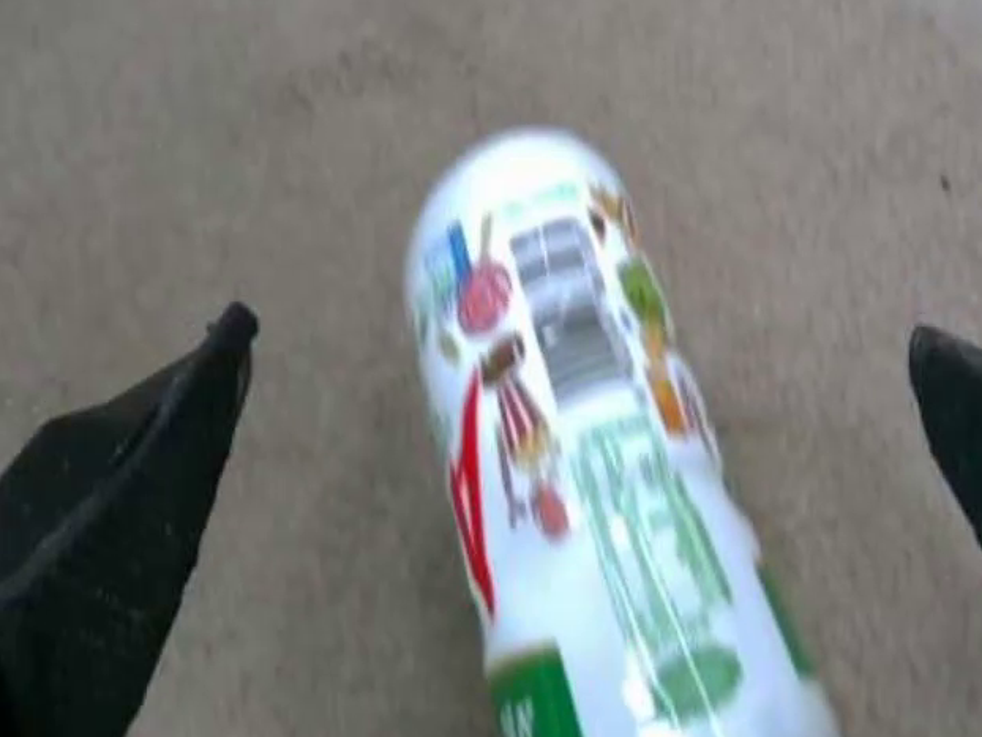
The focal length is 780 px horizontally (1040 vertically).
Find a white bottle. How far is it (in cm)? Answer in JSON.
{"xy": [665, 714], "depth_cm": 11.0}
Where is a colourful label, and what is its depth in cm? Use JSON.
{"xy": [528, 685], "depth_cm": 11.9}
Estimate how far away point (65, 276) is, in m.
0.210
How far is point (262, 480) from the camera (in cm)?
18.6
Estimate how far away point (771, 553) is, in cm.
18.0
